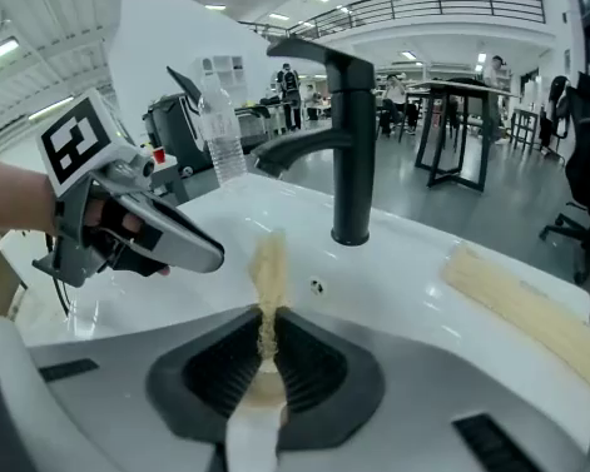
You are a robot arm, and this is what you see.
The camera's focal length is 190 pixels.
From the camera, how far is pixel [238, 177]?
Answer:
0.345 meters
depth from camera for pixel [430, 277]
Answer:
0.162 meters
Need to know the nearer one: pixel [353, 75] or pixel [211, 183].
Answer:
pixel [353, 75]
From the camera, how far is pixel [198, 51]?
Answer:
2.173 meters
